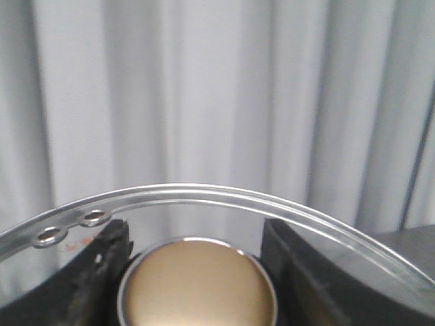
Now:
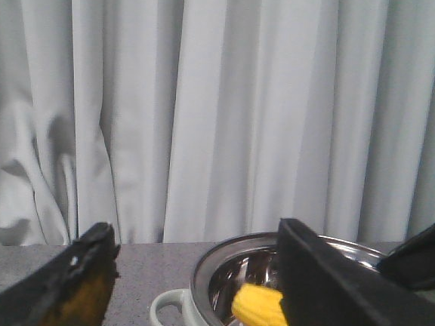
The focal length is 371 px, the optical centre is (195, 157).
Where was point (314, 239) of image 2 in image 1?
on the gripper
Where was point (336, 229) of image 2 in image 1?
hidden
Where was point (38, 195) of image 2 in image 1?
out of view
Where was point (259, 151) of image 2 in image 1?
[178, 148]
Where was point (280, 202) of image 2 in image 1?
[210, 209]
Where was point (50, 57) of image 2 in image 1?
out of view
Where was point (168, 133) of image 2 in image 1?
[42, 138]
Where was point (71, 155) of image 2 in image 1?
out of view
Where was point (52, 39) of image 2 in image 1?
out of view
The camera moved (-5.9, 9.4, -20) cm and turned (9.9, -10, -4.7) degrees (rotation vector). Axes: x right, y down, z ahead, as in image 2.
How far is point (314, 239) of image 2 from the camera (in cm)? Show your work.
Match in image 1: it moves with the camera, so can't triangulate
Depth by eye ≈ 9.7 cm
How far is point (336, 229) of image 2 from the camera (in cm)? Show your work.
Match in image 1: hidden, so can't triangulate
Depth by eye ≈ 78.0 cm
